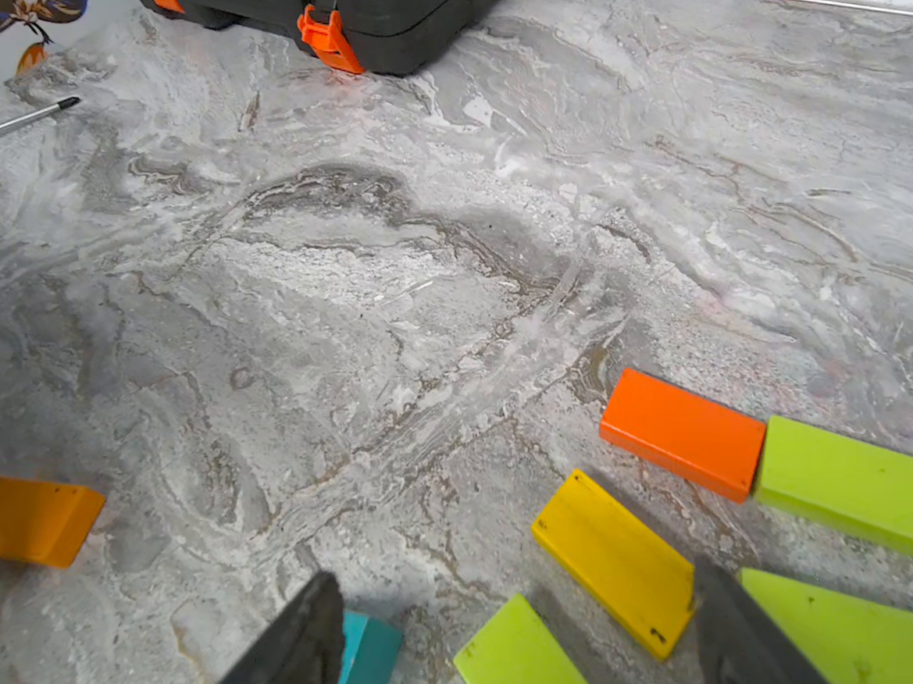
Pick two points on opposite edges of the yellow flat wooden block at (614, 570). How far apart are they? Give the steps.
Physical span ≈ 3.0 cm
Edge pixels: (593, 595), (651, 530)
Apparent span = √((651 − 593)² + (595 − 530)²) = 87 px
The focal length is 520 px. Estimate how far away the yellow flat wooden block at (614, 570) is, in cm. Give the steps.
Depth = focal length × physical span ÷ apparent span = 520 × 3.0 ÷ 87 = 17.9 cm
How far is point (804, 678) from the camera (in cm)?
6.7
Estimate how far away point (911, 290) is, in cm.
26.2
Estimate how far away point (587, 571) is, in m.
0.188
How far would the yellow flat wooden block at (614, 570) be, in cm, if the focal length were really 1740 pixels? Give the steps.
Depth = focal length × physical span ÷ apparent span = 1740 × 3.0 ÷ 87 = 60.0 cm
